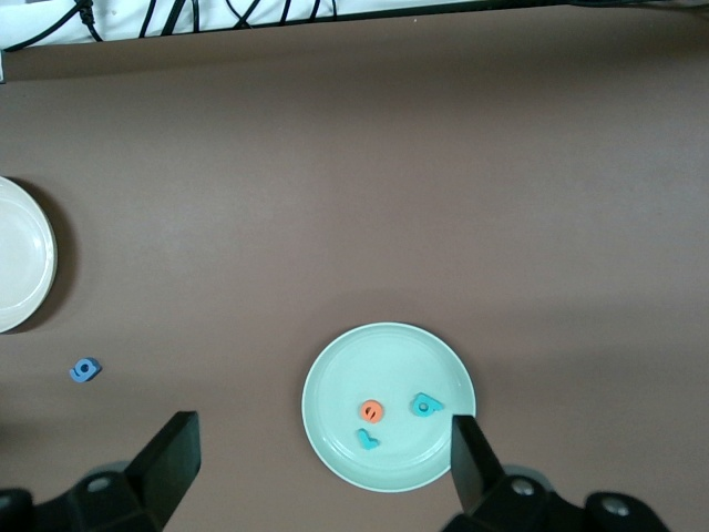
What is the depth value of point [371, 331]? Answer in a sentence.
Judging by eye, point [371, 331] is 50 cm from the camera.
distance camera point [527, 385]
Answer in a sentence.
The z-distance from the camera to point [527, 385] is 50 cm.
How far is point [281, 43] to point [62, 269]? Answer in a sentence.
Point [62, 269] lies at a distance from point [281, 43] of about 39 cm.
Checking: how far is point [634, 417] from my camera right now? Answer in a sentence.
The z-distance from the camera to point [634, 417] is 49 cm.
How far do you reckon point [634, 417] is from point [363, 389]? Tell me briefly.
Straight-line distance, point [634, 417] to point [363, 389]: 32 cm.
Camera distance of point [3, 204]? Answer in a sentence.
The camera sees point [3, 204] at a depth of 52 cm.
